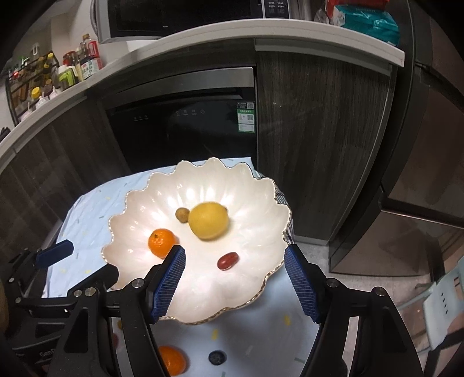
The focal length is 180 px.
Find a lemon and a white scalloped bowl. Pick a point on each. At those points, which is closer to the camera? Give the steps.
Lemon: at (208, 219), depth ≈ 25.2 cm
White scalloped bowl: at (206, 291), depth ≈ 22.1 cm
Depths: 22.1 < 25.2
Answer: white scalloped bowl
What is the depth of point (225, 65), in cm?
32.7
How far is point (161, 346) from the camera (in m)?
0.17
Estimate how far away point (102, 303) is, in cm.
5.7
